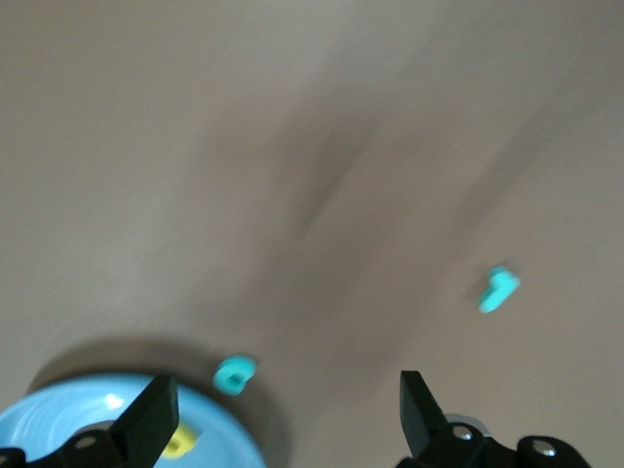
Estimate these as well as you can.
**The spot at pixel (113, 207) further away than the spot at pixel (243, 406)? Yes or no?**
no

**camera to the spot at pixel (549, 370) distance pls**
about 25.9 cm

**how far is the spot at pixel (111, 337) from the spot at pixel (243, 406) in real life**
about 10.1 cm

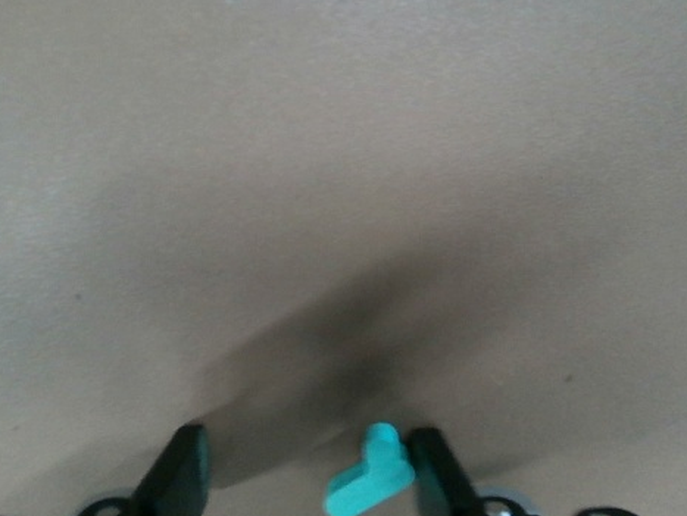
**camera to the spot at pixel (177, 113) distance pls**
about 12.8 cm

**how far is the spot at pixel (539, 21) from the spot at pixel (225, 218) in real life**
about 8.3 cm

